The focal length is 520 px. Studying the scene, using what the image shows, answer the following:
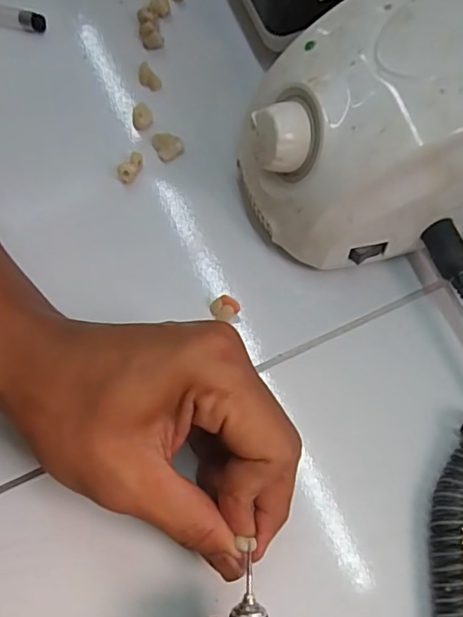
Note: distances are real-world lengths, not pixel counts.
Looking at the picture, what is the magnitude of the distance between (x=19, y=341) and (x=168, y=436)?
0.233 feet

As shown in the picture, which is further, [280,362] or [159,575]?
[280,362]

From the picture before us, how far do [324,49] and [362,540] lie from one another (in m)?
0.224

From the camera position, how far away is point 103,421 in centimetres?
18.9

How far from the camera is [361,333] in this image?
276 mm

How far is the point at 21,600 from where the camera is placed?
0.741ft

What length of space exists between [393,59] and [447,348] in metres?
0.135

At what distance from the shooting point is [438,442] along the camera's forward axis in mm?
253

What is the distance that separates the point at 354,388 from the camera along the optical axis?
0.269 metres

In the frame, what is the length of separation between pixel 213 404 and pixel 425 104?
0.498ft

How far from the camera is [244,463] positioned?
0.195m

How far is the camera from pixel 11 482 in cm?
24.9

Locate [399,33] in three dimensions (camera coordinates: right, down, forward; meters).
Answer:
(0.070, -0.110, 0.240)

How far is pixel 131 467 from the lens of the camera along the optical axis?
7.46 inches

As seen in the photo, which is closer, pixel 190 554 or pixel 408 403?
pixel 190 554

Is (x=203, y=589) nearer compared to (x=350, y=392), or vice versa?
(x=203, y=589)

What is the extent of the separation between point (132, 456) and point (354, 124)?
16.6 centimetres

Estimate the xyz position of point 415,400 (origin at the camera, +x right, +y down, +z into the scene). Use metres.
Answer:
(0.095, 0.050, 0.263)

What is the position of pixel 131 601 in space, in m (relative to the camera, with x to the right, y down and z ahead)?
(-0.047, 0.140, 0.225)

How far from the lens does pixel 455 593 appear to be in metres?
0.212

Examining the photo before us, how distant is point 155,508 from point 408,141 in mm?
182
